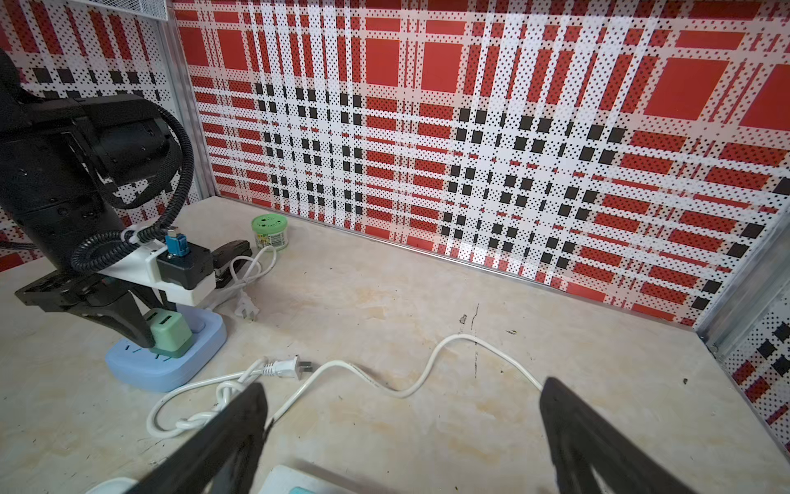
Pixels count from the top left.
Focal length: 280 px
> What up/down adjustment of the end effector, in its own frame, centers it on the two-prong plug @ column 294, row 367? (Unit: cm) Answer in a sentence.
The gripper's vertical error to the two-prong plug @ column 294, row 367, expressed in its own frame, is 18.8 cm down.
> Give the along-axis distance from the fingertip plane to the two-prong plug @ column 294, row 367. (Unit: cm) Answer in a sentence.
The remaining forward travel before the fingers are even with the two-prong plug @ column 294, row 367 is 17.1 cm.
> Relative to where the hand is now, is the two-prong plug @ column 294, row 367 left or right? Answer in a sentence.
To grasp the two-prong plug @ column 294, row 367, the jaws have to slide left.
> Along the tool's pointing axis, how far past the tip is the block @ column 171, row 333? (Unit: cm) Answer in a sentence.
Projected onto the approach axis, the distance from the fingertips to the block @ column 171, row 333 comes to 16.9 cm.
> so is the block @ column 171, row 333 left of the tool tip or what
Yes
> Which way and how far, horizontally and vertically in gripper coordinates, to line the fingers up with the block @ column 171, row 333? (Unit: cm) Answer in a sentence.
The sideways and vertical offset from the gripper's axis to the block @ column 171, row 333 is 24.8 cm left and 13.4 cm down.
